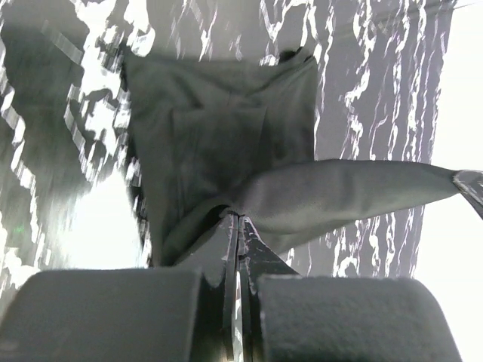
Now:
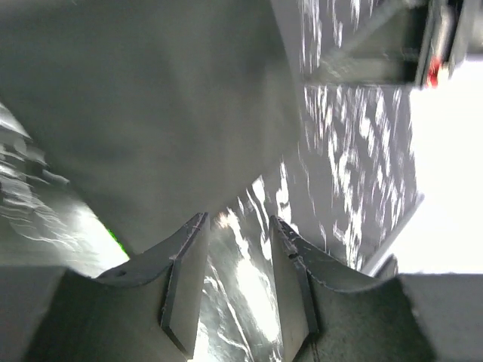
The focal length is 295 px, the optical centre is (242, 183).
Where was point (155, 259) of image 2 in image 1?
on the gripper
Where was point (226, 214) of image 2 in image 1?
hidden
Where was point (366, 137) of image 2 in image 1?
[371, 248]
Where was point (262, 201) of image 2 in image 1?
hidden
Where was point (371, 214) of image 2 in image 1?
hidden
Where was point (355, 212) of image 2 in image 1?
hidden
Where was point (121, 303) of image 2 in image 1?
on the gripper
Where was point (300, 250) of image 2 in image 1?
on the gripper
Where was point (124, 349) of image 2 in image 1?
on the gripper
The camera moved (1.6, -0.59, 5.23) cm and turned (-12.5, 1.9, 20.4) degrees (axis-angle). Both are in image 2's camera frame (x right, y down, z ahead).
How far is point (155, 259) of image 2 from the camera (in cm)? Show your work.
In image 1: it moves with the camera, so can't triangulate
Estimated depth: about 8.7 cm
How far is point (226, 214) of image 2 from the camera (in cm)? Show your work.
In image 1: hidden, so can't triangulate
Estimated depth: about 31.5 cm
